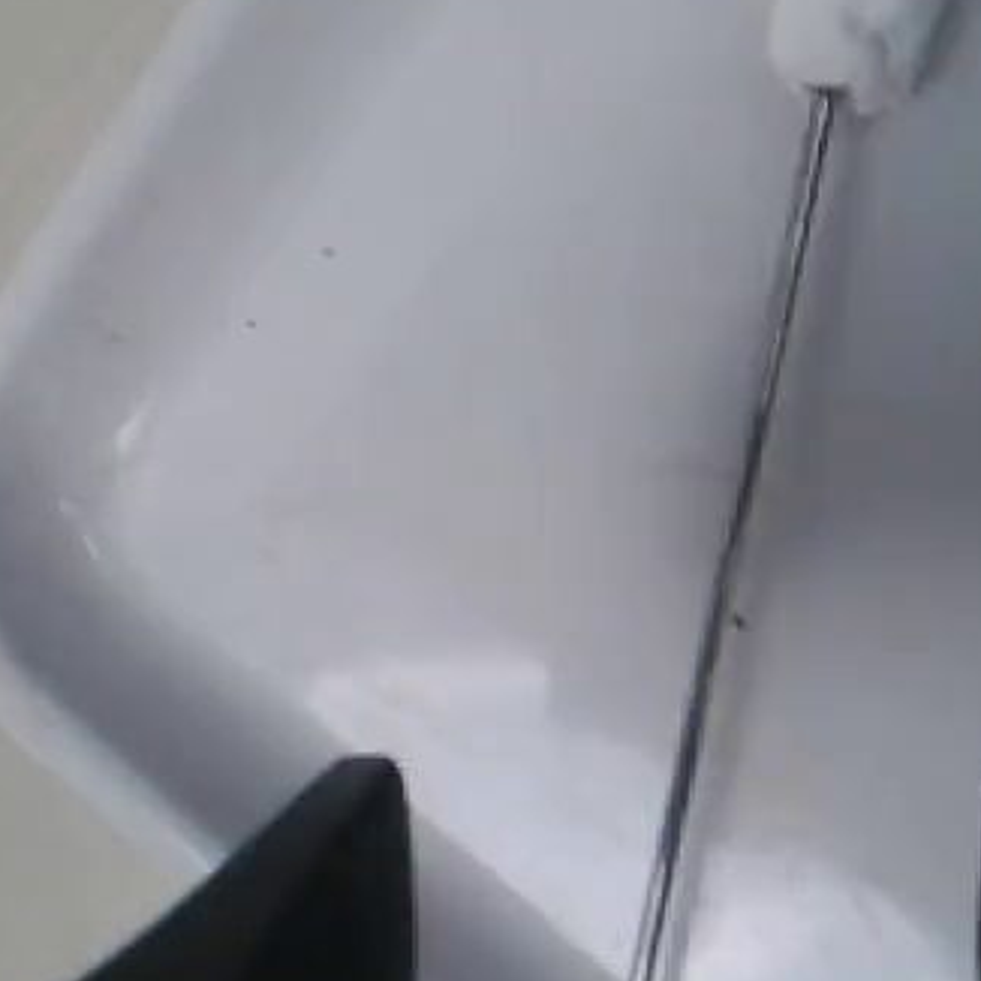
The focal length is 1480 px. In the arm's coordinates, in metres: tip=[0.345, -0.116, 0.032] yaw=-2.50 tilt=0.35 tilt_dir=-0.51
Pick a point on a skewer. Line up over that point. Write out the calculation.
Skewer: at (720, 630)
Going straight down, the gripper lands at: (755, 746)
Gap right in the image: about -0.005 m
Gap up in the image: about 0.012 m
Image right, in the arm's axes = (cos(yaw), sin(yaw)) = (cos(-2.50), sin(-2.50)) = (-0.801, -0.598)
Image up, in the arm's axes = (-sin(yaw), cos(yaw)) = (0.598, -0.801)
Move = gap right * image right + gap up * image up = -0.005 * (-0.801, -0.598) + 0.012 * (0.598, -0.801) = (0.011, -0.007) m
New position = tip + move = (0.345, -0.116) + (0.011, -0.007) = (0.356, -0.123) m
Length of the move = sqrt(0.011^2 + (-0.007)^2) = 0.013 m
Lined up before the move (within 0.02 m)? 0.013 < 0.02, so yes
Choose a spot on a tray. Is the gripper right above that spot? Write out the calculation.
Tray: at (61, 630)
Going straight down, the gripper lands at: (755, 746)
Gap right in the image: about -0.079 m
Gap up in the image: about 0.011 m
Image right, in the arm's axes = (cos(yaw), sin(yaw)) = (cos(-2.50), sin(-2.50)) = (-0.801, -0.598)
Image up, in the arm's axes = (-sin(yaw), cos(yaw)) = (0.598, -0.801)
Move = gap right * image right + gap up * image up = -0.079 * (-0.801, -0.598) + 0.011 * (0.598, -0.801) = (0.070, 0.038) m
New position = tip + move = (0.345, -0.116) + (0.070, 0.038) = (0.415, -0.078) m
Length of the move = sqrt(0.070^2 + 0.038^2) = 0.080 m
Lined up (within 0.02 m)? 0.080 >= 0.02, so no
